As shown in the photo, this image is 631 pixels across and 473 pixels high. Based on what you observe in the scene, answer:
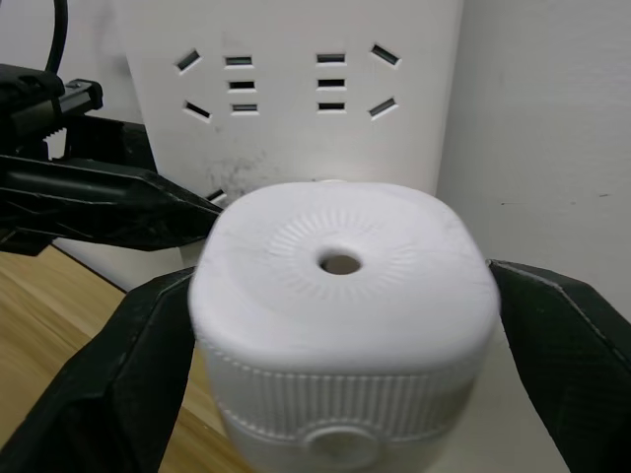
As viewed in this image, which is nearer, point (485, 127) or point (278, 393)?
point (278, 393)

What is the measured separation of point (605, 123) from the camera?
11.6 cm

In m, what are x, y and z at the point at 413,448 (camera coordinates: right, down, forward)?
(0.018, 0.040, 0.071)

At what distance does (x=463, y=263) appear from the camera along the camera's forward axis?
7.7 centimetres

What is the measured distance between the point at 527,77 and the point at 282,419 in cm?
12.1

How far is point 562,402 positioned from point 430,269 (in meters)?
0.033

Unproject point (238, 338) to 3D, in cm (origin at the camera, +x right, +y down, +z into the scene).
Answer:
(-1.3, 1.7, 6.2)

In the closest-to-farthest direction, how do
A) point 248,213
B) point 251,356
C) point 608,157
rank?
point 251,356 < point 248,213 < point 608,157

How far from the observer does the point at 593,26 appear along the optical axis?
0.347 ft

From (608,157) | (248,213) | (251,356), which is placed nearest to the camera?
(251,356)

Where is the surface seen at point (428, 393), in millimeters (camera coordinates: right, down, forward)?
(19, 26, 64)

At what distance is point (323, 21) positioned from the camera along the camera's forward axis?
3.57 inches

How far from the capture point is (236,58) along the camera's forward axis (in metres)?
0.097

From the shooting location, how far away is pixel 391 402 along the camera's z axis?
0.063 meters

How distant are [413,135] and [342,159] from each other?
0.021 m

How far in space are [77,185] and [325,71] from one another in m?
0.078

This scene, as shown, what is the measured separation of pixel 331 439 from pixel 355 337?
0.020 m

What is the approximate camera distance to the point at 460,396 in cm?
7.0

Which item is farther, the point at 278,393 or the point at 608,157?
the point at 608,157

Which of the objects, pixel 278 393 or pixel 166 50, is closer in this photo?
pixel 278 393

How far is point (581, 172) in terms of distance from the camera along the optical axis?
0.127m

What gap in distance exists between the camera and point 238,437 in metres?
0.074

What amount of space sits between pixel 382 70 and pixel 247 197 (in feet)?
0.152
